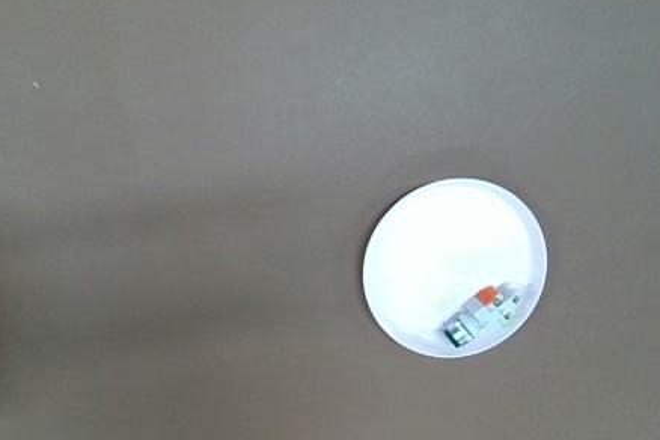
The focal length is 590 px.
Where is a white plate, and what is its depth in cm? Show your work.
Location: (458, 235)
Edges: (363, 267), (546, 267)
Size in the image = 546 - 363 = 183 px
Physical size ~ 18.5 cm
Depth = focal length * physical size / size in the image = 590 * 18.5 / 183 = 59.6 cm
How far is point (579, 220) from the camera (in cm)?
58.8
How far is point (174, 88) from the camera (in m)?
0.553
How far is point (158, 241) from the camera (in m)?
0.595
